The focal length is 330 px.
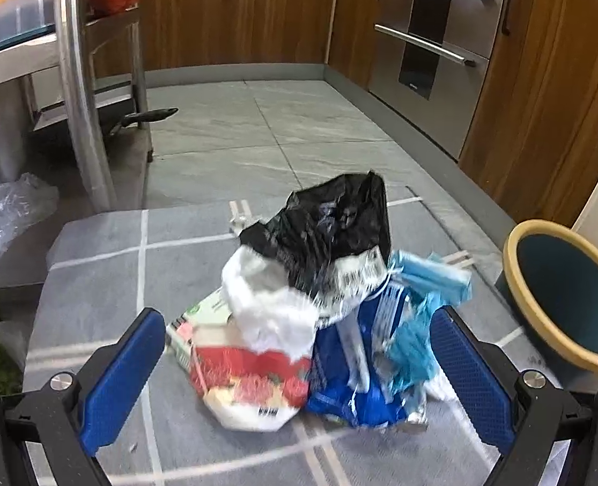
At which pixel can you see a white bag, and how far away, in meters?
[265,300], 0.198 meters

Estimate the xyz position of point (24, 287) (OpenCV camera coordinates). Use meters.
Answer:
(-0.456, 0.082, 0.407)

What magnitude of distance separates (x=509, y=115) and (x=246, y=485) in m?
0.855

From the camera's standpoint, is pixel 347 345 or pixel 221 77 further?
pixel 221 77

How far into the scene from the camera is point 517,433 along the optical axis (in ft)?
0.169

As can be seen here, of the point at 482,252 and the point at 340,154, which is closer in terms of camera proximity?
the point at 482,252

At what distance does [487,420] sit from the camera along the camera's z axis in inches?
2.65

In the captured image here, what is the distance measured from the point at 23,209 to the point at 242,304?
1.877 feet

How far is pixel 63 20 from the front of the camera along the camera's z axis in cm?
21.1

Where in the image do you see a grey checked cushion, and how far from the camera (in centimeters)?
[222,477], 19.2 centimeters

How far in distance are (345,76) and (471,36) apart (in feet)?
2.713

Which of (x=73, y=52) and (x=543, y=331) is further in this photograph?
(x=543, y=331)

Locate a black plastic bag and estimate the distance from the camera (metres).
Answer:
[334, 224], 0.243 metres

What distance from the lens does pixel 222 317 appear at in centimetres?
28.0

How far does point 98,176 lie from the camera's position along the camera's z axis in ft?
1.147

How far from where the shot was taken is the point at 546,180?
1.892 ft

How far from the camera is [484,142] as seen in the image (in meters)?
0.741

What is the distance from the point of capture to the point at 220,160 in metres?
0.941

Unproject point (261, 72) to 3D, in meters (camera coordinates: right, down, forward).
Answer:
(-0.193, -0.873, 1.527)

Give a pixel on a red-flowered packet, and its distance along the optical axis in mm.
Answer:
(249, 386), 224 mm

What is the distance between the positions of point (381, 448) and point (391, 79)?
119.0 centimetres

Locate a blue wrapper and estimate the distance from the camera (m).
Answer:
[351, 386], 0.235 m
